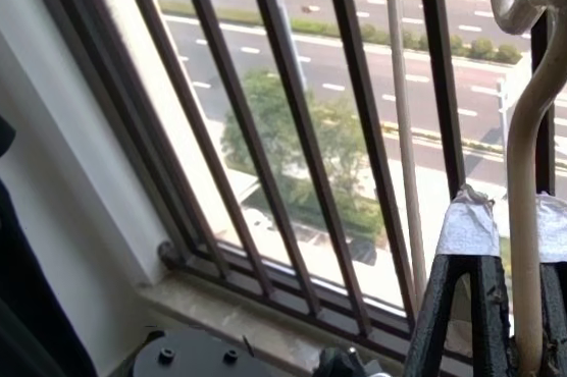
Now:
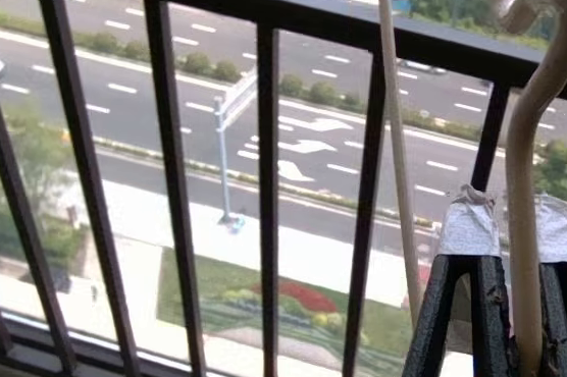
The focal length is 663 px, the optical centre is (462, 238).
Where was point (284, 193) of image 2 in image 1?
[562, 169]
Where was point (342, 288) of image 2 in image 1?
out of view
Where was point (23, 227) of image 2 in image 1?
[327, 205]
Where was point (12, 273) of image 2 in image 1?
[320, 246]
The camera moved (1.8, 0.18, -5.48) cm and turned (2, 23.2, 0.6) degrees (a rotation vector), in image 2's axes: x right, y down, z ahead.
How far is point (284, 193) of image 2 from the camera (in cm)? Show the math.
In image 1: (562, 169)
Lens distortion: small
Without the rotation = (562, 169) rotated by (-2, -23.2, -0.6) degrees = (288, 192)
Shift in x = 288 - 284 = 4 px, too small to triangulate
Depth by eye ≈ 87.5 cm
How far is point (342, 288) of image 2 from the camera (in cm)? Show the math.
In image 1: out of view, so can't triangulate
Depth by eye ≈ 96.6 cm
